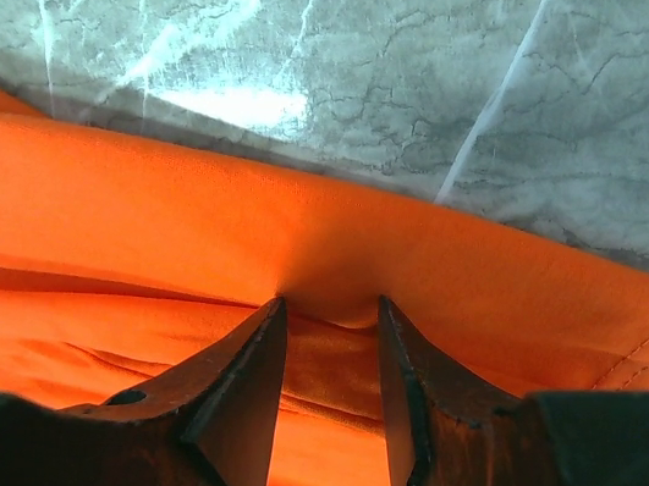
Relative to the camera, pixel (320, 128) sits at a depth of 5 inches.
Straight-line distance, pixel (331, 388) to pixel (411, 208): 3 inches.
From the lens, pixel (500, 23) is about 4 inches away.
